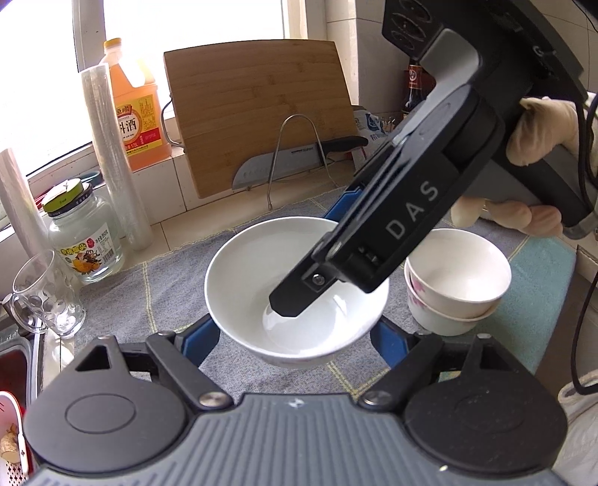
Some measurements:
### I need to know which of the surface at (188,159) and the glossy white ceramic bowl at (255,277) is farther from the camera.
the surface at (188,159)

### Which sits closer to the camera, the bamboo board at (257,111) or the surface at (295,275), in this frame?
the surface at (295,275)

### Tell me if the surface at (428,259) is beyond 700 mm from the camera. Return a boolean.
false

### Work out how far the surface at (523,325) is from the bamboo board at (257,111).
about 50.0 cm

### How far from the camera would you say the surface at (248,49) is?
about 38.4 cm

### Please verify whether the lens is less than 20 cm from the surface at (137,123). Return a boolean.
false

